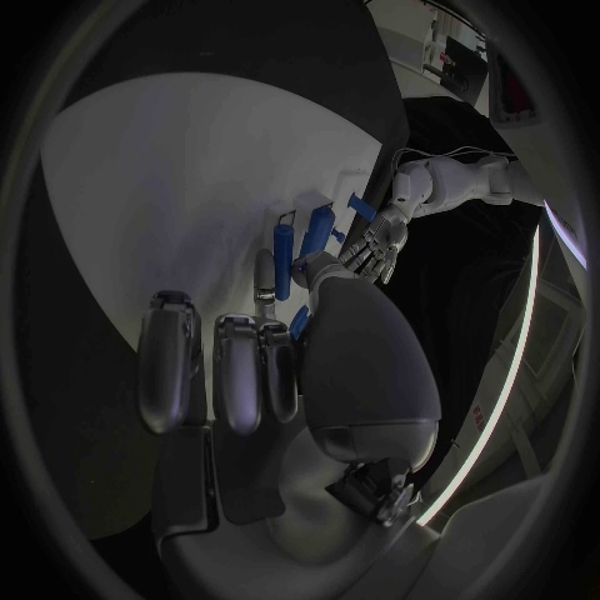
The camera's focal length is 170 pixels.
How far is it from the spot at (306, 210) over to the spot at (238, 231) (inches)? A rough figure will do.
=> 3 inches
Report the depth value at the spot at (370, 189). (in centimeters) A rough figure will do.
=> 37 centimeters
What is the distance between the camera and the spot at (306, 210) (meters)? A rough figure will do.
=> 0.16 meters
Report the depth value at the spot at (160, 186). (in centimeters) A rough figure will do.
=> 6 centimeters
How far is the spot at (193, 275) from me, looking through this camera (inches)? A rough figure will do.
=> 4 inches
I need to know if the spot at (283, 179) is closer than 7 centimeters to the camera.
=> No
